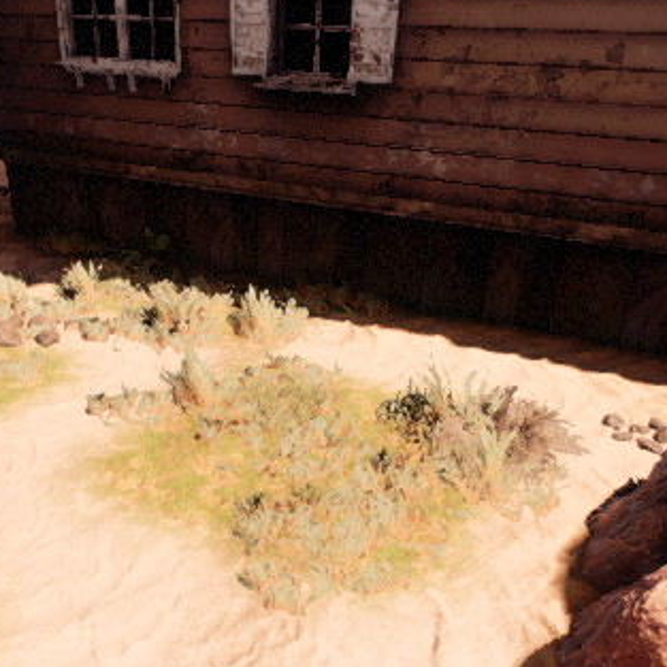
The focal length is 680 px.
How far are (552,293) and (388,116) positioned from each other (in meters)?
1.98

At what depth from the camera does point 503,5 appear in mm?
5361

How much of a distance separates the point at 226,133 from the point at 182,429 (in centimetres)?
353

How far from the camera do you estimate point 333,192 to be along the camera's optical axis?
6.20 metres

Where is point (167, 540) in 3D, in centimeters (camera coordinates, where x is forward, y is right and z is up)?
(299, -76, -95)

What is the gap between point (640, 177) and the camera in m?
5.28

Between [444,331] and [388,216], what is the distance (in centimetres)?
119

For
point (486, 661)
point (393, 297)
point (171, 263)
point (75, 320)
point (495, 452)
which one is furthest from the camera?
point (171, 263)

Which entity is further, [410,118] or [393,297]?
[393,297]

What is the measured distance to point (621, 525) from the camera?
3062 millimetres

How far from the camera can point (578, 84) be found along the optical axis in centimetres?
528

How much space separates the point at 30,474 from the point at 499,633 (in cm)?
244

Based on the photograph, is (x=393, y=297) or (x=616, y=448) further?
(x=393, y=297)

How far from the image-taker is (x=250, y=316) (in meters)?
5.39

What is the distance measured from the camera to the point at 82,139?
7341 mm

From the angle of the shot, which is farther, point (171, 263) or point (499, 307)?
point (171, 263)

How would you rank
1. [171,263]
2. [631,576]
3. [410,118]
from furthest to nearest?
[171,263] → [410,118] → [631,576]

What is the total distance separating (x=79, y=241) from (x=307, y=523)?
572cm

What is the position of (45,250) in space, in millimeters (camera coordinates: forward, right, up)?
(7526, -3135, 854)

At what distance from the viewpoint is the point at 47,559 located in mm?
2839

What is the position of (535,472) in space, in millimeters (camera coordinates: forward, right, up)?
(3535, 1056, -741)

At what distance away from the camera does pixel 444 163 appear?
584 centimetres

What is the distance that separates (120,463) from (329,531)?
1.26m
